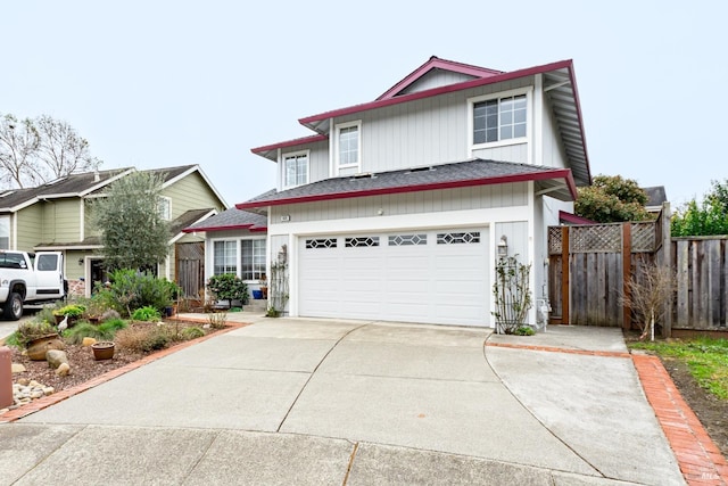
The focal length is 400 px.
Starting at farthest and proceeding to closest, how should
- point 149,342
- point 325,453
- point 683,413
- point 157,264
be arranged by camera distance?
1. point 157,264
2. point 149,342
3. point 683,413
4. point 325,453

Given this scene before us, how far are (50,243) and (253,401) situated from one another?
19.5 meters

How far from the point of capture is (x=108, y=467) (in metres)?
3.15

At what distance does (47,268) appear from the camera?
13109mm

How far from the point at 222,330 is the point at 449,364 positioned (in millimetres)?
4963

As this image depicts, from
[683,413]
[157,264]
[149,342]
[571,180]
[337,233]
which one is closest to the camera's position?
[683,413]

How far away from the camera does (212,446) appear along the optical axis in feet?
11.1

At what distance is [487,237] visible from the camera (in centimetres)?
823

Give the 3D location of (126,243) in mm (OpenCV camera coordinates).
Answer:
(-7931, 0, 13414)

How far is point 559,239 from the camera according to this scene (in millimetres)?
9453

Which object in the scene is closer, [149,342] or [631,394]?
[631,394]

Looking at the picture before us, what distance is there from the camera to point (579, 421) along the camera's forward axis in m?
3.81

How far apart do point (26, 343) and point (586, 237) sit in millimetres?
10952

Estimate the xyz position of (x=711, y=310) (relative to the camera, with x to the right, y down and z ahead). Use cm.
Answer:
(622, 120, 718)

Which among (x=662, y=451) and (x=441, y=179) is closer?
(x=662, y=451)

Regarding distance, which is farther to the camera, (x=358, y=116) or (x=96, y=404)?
(x=358, y=116)

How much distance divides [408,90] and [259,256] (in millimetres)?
6986

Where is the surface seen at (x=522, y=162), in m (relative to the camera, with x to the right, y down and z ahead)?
(3.58, -1.82, 9.06)

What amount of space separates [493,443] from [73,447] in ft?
11.8

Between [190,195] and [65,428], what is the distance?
18.2 metres

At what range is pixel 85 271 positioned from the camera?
58.2 feet

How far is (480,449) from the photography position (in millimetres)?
3256

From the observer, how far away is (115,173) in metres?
19.0
